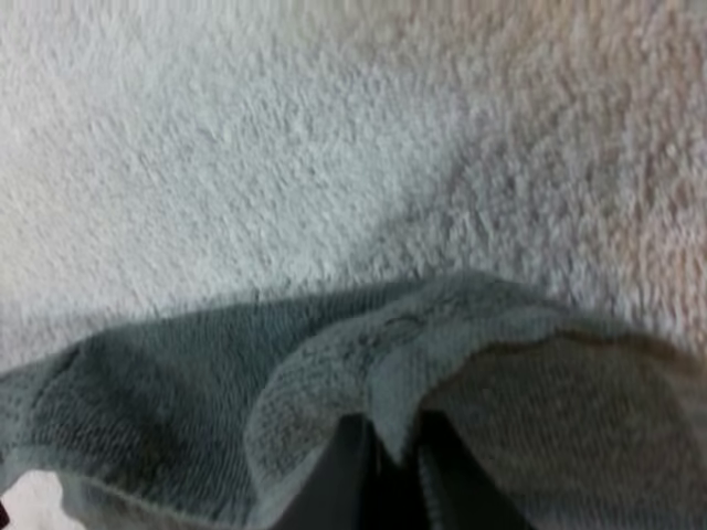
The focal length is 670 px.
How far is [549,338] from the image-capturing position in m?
0.13

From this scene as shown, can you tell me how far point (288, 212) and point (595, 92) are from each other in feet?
0.31

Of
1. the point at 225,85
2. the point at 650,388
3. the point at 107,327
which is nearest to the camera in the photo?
the point at 650,388

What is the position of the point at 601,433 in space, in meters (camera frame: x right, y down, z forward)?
(0.046, 0.030, 0.130)

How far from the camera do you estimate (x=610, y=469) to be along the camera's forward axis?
0.13 m

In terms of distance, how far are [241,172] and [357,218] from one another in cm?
4.1

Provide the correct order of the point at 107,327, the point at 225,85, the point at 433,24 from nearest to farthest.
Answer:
the point at 433,24
the point at 225,85
the point at 107,327

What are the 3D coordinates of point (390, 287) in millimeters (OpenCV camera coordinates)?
(8, 3, 189)

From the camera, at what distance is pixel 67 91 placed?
22.9cm

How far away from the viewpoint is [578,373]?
0.13m

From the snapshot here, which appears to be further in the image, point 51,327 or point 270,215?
point 51,327

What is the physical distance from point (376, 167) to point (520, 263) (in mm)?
47

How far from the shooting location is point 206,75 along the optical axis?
199 millimetres

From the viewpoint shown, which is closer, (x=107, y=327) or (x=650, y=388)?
(x=650, y=388)

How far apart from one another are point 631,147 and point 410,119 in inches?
2.12

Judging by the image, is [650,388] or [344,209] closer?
[650,388]

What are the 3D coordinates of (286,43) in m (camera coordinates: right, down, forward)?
(-0.020, -0.063, 0.182)

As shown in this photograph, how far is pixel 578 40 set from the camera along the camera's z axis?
0.15 metres

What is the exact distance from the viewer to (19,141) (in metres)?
0.25

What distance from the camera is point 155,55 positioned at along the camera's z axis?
20.6 centimetres

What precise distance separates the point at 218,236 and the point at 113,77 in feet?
0.20

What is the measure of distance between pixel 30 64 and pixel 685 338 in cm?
22.1

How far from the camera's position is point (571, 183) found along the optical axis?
159mm
